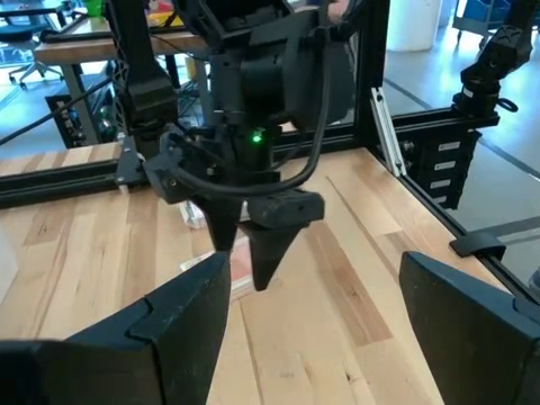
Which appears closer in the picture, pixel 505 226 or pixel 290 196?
pixel 290 196

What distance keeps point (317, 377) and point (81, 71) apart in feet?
6.216

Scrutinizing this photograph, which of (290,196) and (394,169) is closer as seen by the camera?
(290,196)

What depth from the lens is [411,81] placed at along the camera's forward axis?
332.0cm

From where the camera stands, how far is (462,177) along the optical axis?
2.382 ft

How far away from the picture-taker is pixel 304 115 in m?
0.254

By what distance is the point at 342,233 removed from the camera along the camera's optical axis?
467mm

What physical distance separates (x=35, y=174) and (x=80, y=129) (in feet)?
6.402

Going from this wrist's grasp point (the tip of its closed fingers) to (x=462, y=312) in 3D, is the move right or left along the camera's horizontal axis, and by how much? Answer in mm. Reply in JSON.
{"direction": "right", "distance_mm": 25}

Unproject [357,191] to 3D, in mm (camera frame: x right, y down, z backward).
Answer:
(131, -16, -540)

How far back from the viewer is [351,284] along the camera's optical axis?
0.395 m

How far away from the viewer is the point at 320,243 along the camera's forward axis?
1.488 ft

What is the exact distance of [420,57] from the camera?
12.920ft

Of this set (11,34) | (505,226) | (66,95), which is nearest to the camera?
(505,226)

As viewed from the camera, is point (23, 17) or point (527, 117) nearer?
point (527, 117)

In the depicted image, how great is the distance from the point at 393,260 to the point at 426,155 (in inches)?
13.56

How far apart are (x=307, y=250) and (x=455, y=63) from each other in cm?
404.5

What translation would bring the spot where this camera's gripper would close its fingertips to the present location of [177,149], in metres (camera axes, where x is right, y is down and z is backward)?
(-0.090, -0.063, -0.188)

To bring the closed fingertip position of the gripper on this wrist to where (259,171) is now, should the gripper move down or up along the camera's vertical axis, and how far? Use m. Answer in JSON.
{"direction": "up", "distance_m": 0.046}

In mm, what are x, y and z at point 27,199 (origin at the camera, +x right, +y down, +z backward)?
(-374, -4, -578)

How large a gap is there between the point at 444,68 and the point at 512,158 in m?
1.777

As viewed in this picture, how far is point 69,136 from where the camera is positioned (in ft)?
7.775

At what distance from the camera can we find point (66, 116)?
7.582ft

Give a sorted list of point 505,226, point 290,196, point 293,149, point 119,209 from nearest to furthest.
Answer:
1. point 290,196
2. point 119,209
3. point 293,149
4. point 505,226

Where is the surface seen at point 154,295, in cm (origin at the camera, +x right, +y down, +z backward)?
(-2.4, 1.9, -7.7)

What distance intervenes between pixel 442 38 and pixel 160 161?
5.294 metres

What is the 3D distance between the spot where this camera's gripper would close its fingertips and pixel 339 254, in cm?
33.4
